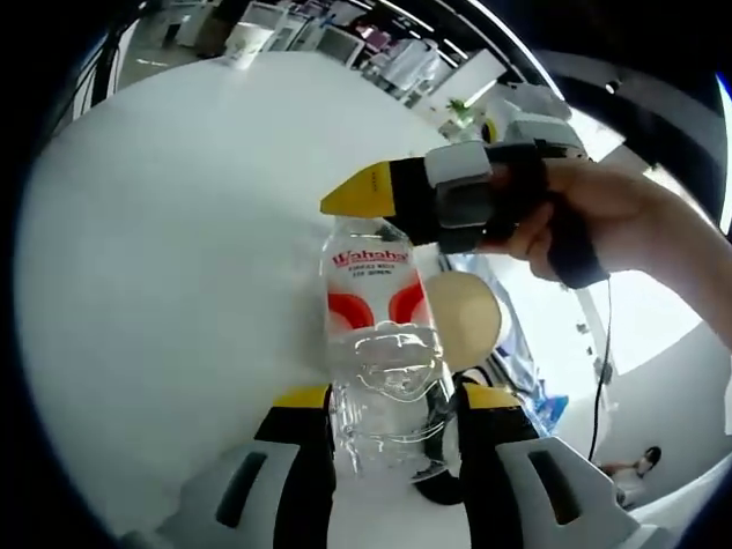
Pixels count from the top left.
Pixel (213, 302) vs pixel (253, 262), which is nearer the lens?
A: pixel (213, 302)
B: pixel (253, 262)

A

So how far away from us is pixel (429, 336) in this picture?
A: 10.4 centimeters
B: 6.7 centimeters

A

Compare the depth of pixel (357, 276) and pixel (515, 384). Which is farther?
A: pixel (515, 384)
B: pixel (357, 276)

A

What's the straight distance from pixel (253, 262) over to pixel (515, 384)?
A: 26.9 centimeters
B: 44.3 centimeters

A

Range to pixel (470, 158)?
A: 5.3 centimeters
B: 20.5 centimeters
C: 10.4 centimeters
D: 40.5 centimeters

C

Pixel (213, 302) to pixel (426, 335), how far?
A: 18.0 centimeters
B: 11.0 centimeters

B

